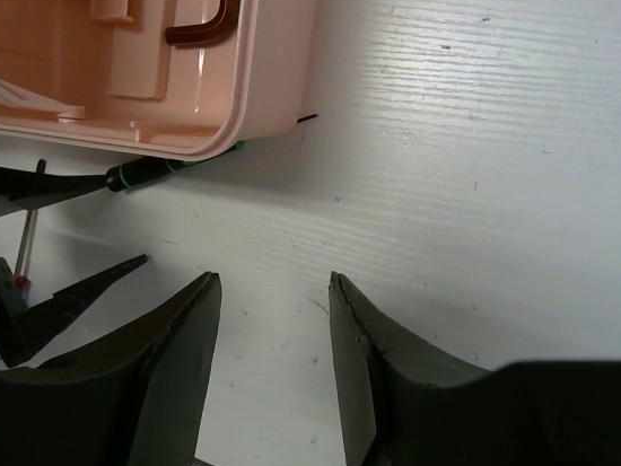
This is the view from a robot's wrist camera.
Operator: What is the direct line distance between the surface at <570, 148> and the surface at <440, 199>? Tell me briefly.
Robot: Somewhere around 0.066 m.
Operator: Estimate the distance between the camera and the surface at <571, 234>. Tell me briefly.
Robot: About 0.227 m from the camera.
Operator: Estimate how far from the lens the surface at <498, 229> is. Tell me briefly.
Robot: Roughly 0.237 m from the viewpoint.
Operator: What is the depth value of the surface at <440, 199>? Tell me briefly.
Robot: That's 0.243 m.
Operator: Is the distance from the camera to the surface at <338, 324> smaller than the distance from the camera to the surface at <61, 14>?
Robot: Yes
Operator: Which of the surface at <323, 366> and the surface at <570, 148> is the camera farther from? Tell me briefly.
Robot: The surface at <323, 366>.
